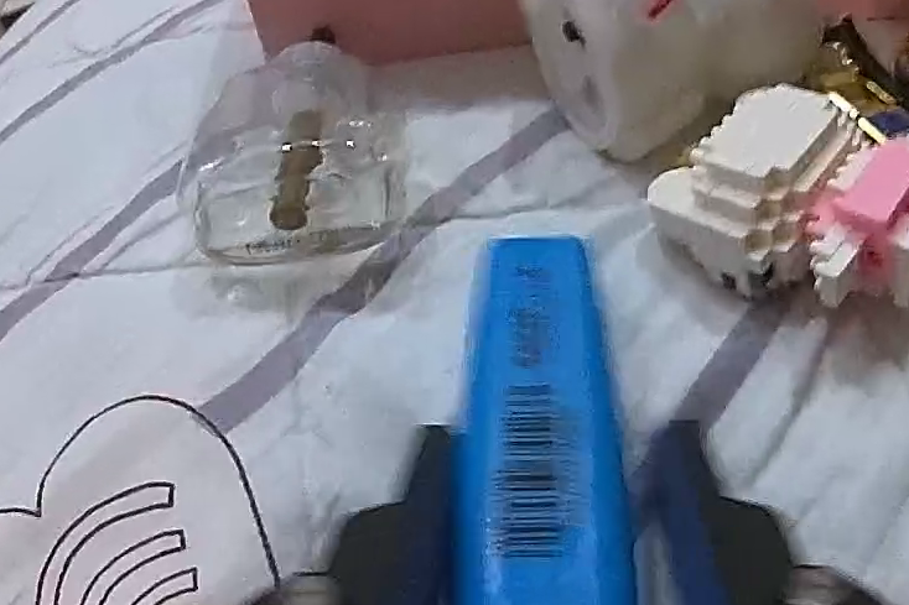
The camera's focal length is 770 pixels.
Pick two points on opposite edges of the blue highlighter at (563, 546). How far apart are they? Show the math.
Physical size ≈ 2.4 cm
Edge pixels: (453, 549), (633, 545)
Apparent size = sqrt((633 - 453)^2 + (549 - 545)^2) = 180 px
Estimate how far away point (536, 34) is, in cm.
17.0
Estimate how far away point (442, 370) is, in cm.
13.0
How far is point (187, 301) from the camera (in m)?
0.14
